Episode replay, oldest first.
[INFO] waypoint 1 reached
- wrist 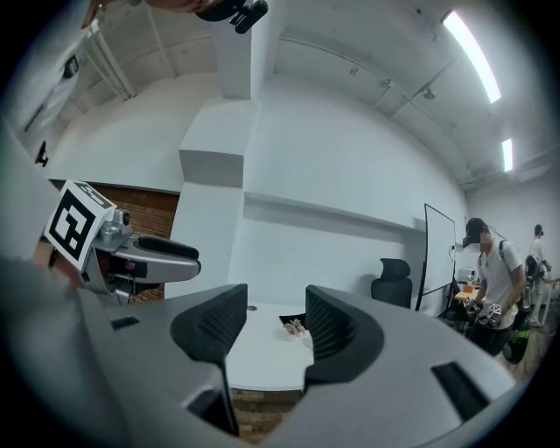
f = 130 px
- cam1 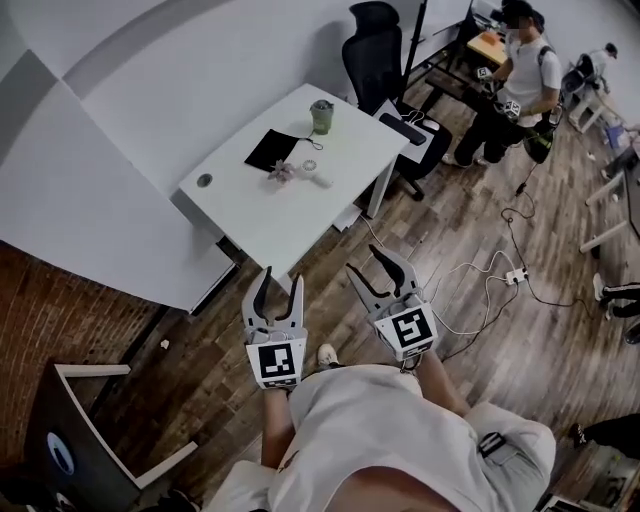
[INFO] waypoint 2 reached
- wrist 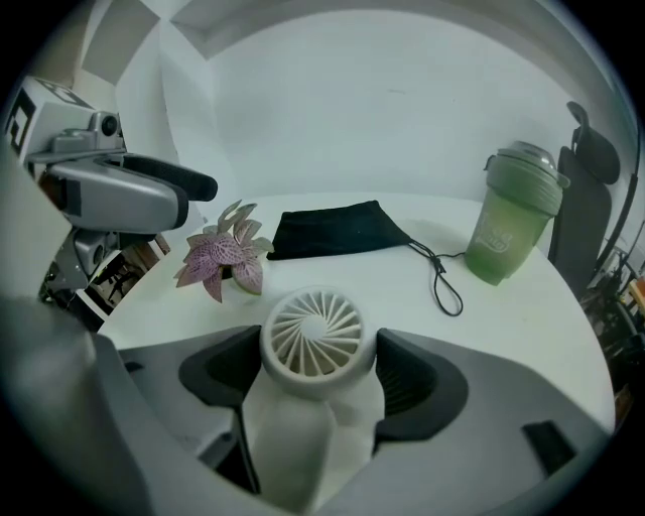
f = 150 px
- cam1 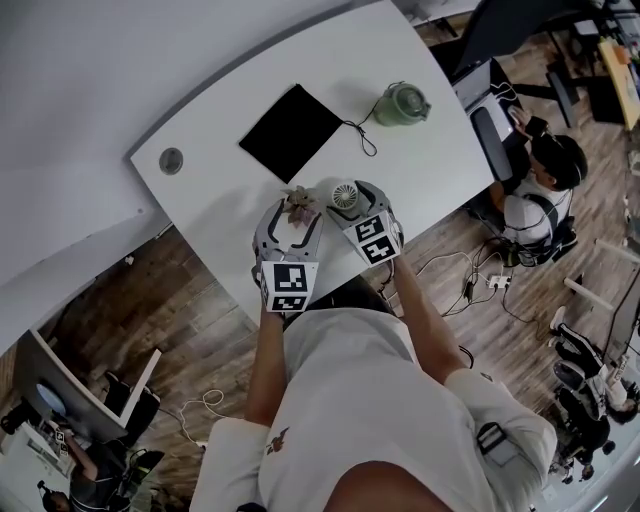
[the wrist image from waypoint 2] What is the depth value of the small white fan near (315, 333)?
93 millimeters
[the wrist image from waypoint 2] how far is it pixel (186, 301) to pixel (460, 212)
534 millimeters
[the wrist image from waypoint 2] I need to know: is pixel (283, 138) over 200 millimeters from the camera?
Yes
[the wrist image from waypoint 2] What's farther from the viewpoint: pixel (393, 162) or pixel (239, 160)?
Pixel (239, 160)
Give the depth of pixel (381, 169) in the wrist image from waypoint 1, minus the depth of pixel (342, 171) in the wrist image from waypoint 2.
602 millimeters
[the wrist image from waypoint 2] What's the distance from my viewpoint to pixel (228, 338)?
76 millimeters
